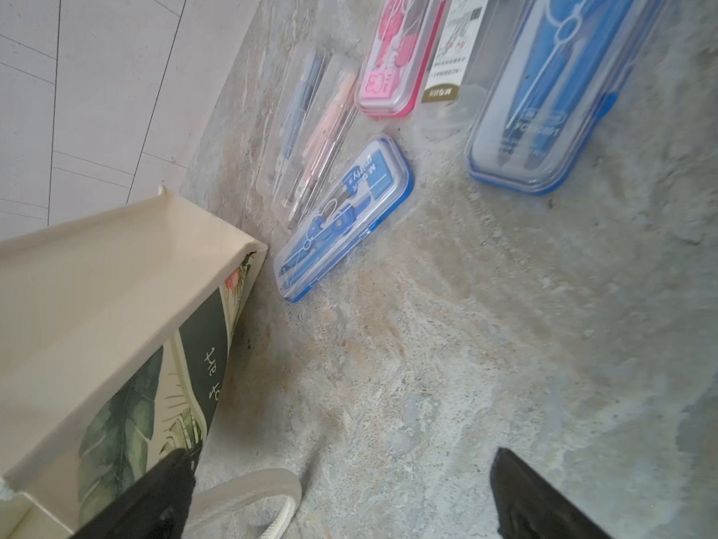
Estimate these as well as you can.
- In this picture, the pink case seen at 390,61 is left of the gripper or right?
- For alignment with the pink case seen at 390,61, the direction of travel is right.
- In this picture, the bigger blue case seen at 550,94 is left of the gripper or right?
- For alignment with the bigger blue case seen at 550,94, the direction of travel is right.
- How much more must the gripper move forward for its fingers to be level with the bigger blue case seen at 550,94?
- Along the tool axis, the bigger blue case seen at 550,94 sits beyond the tool tip by 10 cm.
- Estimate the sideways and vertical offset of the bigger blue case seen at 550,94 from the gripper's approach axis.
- The alignment correction needed for the bigger blue case seen at 550,94 in the tool frame is 9 cm right and 10 cm up.
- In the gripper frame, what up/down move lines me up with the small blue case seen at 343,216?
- For the arm to point straight at the small blue case seen at 343,216, its up/down shift in the gripper's own frame is 3 cm up.
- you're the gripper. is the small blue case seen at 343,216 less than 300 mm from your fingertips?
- yes
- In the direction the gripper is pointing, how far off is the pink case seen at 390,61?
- Moving straight along its axis, the tool tip reaches the level of the pink case seen at 390,61 after 19 cm.
